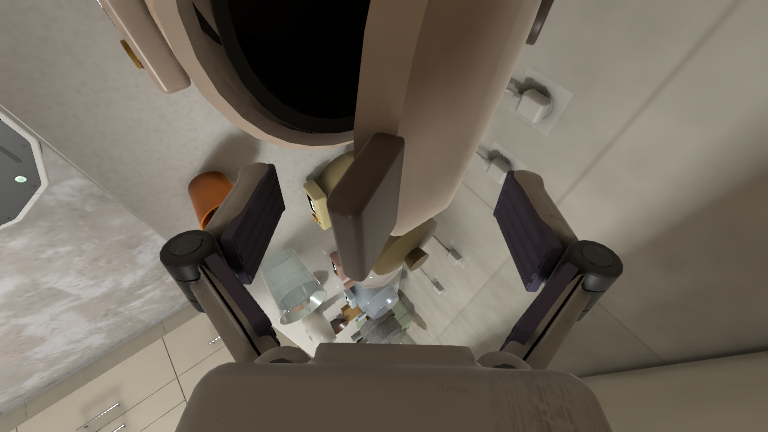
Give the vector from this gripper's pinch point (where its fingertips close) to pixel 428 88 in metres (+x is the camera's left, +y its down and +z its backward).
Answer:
(-0.011, -0.028, 0.040)

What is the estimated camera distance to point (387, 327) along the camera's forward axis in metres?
1.258

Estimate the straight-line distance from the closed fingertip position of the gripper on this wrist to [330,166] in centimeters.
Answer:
45.8

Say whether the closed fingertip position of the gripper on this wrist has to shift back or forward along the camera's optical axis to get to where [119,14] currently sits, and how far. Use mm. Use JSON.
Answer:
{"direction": "forward", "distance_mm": 53}

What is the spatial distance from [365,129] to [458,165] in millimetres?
52

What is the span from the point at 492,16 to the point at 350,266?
0.097 meters

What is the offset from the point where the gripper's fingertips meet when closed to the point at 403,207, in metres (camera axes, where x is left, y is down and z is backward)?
(-0.006, 0.008, -0.006)

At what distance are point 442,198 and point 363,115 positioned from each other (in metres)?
0.072

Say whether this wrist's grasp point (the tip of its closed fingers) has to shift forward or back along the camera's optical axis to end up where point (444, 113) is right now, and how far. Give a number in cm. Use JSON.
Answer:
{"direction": "back", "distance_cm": 2.9}

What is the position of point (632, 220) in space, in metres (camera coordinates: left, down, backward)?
(-0.361, 0.007, -0.446)

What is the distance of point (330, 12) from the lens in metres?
0.331

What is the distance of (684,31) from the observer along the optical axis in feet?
1.002

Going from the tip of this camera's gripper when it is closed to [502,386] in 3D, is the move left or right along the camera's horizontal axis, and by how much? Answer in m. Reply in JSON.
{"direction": "right", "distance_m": 0.017}

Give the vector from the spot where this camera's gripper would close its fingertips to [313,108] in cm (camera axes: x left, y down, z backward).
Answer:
(6.6, -8.4, -13.8)

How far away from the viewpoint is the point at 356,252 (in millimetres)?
108

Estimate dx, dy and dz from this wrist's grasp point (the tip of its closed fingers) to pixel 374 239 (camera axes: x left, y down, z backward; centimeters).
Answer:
(0.6, 2.1, 1.7)

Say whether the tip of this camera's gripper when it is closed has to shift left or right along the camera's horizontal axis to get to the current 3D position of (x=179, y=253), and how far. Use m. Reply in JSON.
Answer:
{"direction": "left", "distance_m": 0.061}

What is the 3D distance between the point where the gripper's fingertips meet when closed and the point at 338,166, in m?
0.450

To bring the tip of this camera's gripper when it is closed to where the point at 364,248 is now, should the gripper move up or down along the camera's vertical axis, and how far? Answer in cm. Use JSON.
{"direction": "down", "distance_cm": 2.4}

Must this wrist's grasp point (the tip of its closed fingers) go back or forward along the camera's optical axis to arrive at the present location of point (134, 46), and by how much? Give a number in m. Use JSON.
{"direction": "forward", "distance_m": 0.069}
